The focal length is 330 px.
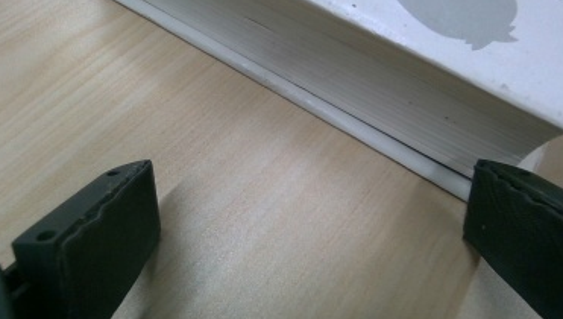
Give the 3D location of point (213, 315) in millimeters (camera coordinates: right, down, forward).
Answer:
(-19, 42, 90)

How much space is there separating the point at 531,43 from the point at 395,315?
7.6 cm

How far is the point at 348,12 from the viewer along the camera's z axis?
80 millimetres

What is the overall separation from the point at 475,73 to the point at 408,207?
1.85 inches

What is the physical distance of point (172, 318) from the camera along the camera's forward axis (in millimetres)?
91

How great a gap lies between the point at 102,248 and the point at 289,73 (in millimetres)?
82

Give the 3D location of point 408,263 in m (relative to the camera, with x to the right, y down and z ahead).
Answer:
(0.037, 0.030, 0.097)

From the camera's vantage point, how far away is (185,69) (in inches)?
5.03

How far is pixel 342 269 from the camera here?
9.6 centimetres

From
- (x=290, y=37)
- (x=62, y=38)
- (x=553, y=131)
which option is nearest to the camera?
(x=553, y=131)

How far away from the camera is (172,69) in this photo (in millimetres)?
128

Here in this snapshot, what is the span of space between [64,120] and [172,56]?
46mm

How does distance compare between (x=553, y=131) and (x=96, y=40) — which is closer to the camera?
(x=553, y=131)

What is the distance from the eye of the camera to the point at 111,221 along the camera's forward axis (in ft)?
0.221

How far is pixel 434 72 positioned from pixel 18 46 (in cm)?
15.5

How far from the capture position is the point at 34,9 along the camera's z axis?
140 mm

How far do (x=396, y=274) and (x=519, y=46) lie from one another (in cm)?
6.6

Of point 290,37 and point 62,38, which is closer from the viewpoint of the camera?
point 290,37

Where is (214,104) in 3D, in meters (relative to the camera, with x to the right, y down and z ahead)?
(-0.025, -0.020, 0.121)

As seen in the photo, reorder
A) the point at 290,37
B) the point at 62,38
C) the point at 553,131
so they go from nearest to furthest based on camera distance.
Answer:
the point at 553,131 < the point at 290,37 < the point at 62,38

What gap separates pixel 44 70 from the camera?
12.6 centimetres

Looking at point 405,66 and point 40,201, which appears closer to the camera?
point 405,66

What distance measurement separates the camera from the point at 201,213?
10.3 centimetres
